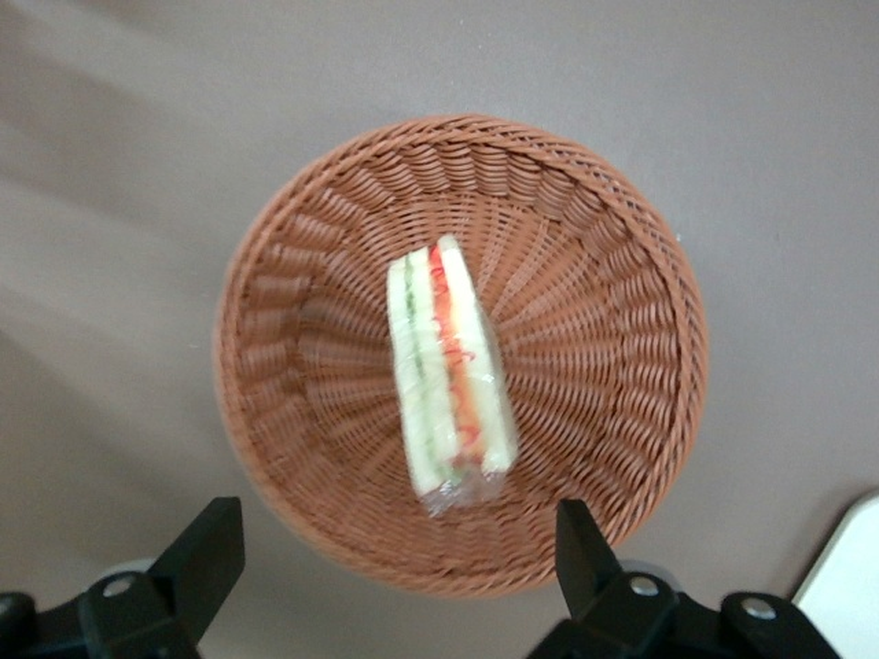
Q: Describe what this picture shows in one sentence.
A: A wrapped sandwich lies in a round brown wicker basket on a grey surface, with black gripper fingers at the bottom of the view and part of a white object at the lower right.
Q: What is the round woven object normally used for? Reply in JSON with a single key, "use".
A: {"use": "holding or carrying items such as food"}
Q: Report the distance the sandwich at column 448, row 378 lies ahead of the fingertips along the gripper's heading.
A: About 11.2 centimeters.
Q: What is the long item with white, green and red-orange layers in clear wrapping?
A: It is a sandwich, or a model of one.
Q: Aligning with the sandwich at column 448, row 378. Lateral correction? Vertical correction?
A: 1.5 centimeters to the right, then 1.3 centimeters up.
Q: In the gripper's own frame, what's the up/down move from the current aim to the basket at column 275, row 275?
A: 6.1 centimeters up.
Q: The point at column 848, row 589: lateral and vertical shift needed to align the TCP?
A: 29.9 centimeters to the right, then 15.9 centimeters down.
